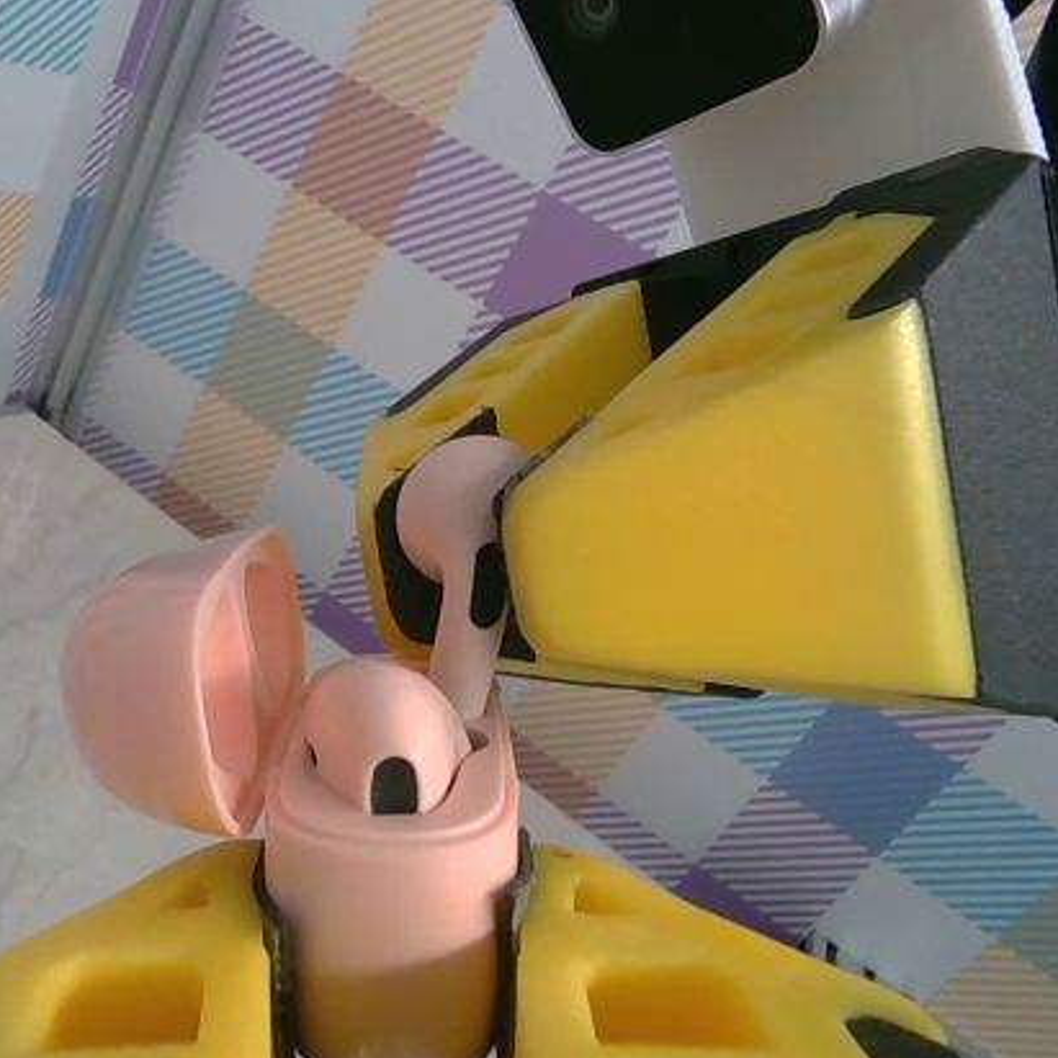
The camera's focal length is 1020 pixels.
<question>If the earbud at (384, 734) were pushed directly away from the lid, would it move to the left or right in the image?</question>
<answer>right</answer>
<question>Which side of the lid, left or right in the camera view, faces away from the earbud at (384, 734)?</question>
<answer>left</answer>
